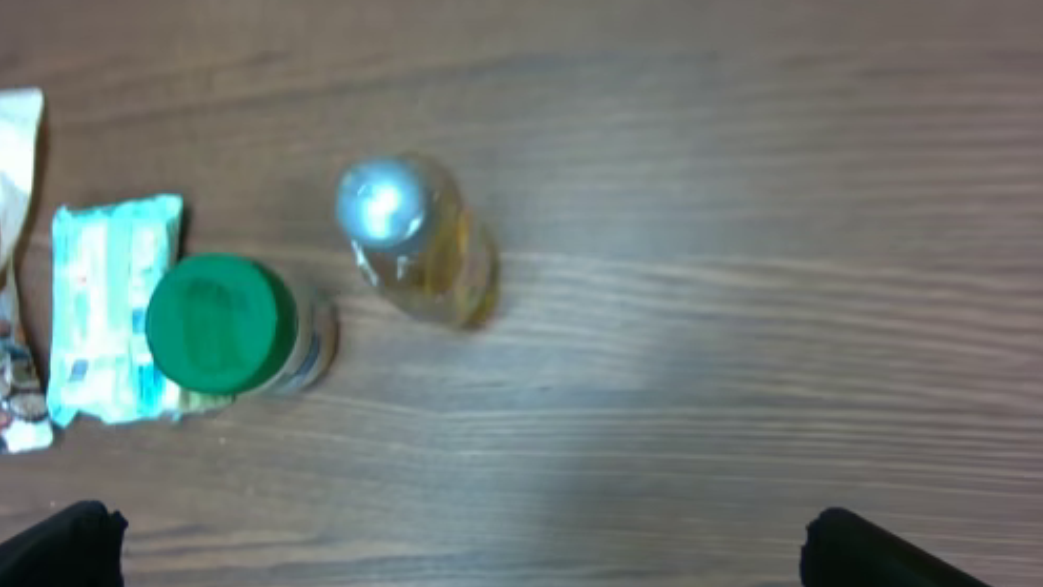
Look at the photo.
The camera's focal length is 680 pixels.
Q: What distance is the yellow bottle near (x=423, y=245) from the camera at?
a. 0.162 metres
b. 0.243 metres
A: b
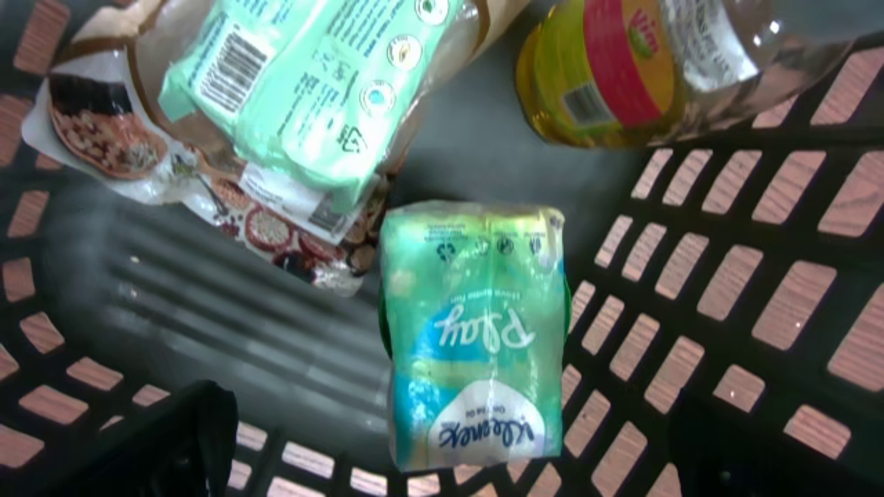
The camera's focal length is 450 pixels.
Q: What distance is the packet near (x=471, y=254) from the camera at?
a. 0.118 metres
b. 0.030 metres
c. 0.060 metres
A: a
